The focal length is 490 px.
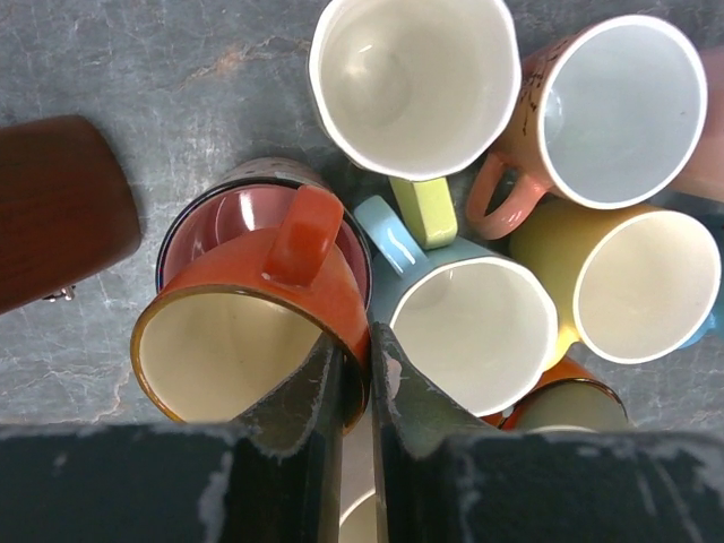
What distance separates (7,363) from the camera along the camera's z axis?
0.309m

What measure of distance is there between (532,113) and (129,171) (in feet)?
0.735

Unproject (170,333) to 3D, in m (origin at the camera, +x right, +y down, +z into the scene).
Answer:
(-0.055, 0.018, 0.139)

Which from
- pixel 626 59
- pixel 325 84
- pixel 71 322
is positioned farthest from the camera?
pixel 71 322

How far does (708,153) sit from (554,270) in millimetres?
89

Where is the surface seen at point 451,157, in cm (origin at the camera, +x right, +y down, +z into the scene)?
(3.7, -4.7, 20.4)

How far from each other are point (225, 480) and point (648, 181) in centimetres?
25.1

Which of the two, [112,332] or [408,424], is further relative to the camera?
[112,332]

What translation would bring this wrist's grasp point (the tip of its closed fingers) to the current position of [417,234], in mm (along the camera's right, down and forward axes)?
(28, -36, 82)

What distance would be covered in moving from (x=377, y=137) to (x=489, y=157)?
0.070 meters

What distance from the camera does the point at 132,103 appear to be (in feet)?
0.909

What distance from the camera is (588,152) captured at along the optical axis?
0.898ft

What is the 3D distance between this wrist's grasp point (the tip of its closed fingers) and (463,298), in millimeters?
158

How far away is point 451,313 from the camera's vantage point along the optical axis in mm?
299

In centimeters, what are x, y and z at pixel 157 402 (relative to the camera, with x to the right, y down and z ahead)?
(-5.8, 3.7, 13.9)

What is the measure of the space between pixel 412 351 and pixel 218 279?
0.183 meters

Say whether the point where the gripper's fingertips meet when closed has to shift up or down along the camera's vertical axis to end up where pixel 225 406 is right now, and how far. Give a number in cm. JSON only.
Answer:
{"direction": "down", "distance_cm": 2.1}

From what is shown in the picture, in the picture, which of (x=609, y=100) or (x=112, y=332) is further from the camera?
(x=112, y=332)

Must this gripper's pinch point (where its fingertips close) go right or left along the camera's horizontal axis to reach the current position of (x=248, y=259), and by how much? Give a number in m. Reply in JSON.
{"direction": "left", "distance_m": 0.028}

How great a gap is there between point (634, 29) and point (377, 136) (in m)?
0.129

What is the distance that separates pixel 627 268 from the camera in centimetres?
29.5

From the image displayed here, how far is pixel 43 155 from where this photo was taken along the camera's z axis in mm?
221

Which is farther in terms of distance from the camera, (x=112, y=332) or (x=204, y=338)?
(x=112, y=332)

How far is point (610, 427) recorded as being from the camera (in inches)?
9.55

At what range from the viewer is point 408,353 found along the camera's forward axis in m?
0.281

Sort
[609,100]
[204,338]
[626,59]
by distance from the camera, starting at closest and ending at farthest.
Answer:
[204,338] → [626,59] → [609,100]

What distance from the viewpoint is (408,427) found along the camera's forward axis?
75mm
